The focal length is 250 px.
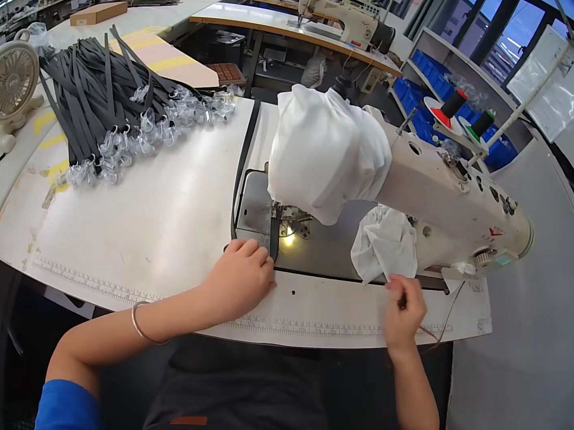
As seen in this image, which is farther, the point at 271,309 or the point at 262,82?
the point at 262,82

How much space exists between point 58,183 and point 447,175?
2.001 ft

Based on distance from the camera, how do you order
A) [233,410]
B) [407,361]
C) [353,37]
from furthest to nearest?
1. [353,37]
2. [233,410]
3. [407,361]

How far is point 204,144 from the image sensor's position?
456 mm

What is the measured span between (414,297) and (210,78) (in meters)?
0.67

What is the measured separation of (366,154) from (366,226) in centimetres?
26.7

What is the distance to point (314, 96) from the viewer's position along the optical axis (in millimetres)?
214

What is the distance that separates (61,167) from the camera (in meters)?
0.32

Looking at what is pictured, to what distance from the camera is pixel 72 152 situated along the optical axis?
1.080 feet

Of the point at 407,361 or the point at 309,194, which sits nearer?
the point at 309,194

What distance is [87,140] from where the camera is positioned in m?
0.34

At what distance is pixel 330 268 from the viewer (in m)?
0.40

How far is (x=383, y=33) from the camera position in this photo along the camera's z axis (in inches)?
43.74

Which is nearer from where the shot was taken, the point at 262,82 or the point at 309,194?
the point at 309,194

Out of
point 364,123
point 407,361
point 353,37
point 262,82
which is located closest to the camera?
point 364,123

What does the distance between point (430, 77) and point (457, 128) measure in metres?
1.88

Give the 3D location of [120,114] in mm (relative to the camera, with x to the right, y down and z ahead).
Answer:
(-339, -214, 395)

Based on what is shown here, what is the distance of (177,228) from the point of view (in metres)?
0.35

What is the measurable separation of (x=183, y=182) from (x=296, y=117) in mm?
260

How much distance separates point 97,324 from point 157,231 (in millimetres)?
170

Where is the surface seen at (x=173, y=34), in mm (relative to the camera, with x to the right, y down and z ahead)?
(-514, -868, 850)

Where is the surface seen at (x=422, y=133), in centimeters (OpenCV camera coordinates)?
(113.9, -67.7, 176.4)

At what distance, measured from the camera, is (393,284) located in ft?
1.04
